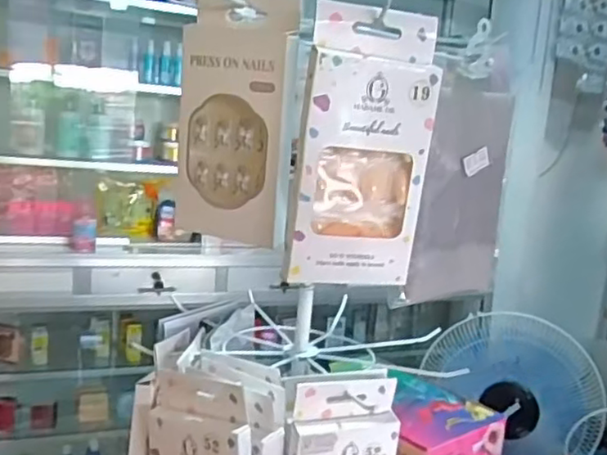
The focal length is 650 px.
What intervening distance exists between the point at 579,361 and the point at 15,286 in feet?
4.596

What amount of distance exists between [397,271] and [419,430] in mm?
351

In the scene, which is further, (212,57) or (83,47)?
(83,47)

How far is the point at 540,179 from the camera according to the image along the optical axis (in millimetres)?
2652

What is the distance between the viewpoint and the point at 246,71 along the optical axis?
0.349 meters

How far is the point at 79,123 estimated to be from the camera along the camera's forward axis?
179.2 centimetres

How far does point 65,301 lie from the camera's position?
1738 millimetres

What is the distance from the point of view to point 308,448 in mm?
382

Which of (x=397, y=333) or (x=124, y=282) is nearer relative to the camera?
(x=124, y=282)

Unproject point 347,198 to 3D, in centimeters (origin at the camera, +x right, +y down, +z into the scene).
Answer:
(2.4, -1.6, 34.9)

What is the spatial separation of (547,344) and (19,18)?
62.80 inches

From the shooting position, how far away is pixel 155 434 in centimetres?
39.4

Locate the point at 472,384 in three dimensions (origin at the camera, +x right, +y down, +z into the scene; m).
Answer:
(0.441, 0.409, 1.696)

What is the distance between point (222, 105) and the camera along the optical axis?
366mm

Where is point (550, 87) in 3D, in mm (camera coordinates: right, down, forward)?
(947, -534, 2453)

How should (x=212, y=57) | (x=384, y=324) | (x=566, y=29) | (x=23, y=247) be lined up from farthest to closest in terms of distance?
(x=566, y=29), (x=384, y=324), (x=23, y=247), (x=212, y=57)

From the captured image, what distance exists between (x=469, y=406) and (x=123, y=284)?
1.230 metres

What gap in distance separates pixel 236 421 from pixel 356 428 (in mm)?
73

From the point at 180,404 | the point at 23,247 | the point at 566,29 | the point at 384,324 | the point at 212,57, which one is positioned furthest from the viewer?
the point at 566,29

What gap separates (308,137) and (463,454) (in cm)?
44.7

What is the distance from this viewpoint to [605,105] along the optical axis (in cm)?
246.9

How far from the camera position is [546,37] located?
235.2cm
